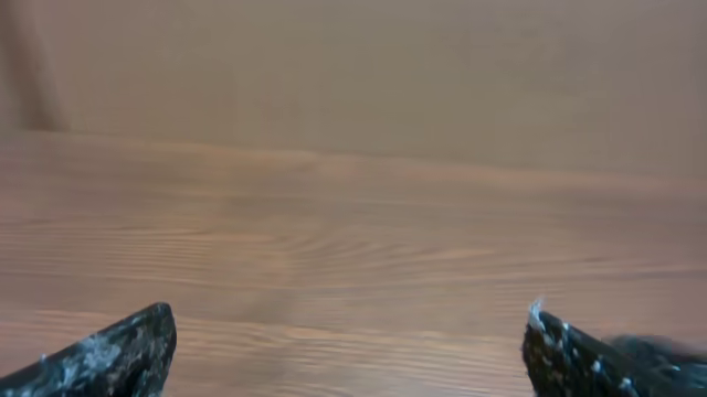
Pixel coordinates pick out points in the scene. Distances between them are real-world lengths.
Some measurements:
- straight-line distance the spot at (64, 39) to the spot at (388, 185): 55.5 centimetres
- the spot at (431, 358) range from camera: 28.1 centimetres
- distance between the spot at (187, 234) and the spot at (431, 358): 28.7 centimetres
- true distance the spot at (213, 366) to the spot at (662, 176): 75.5 centimetres
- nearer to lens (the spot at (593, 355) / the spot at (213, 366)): The spot at (593, 355)
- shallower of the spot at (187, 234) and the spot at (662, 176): The spot at (187, 234)
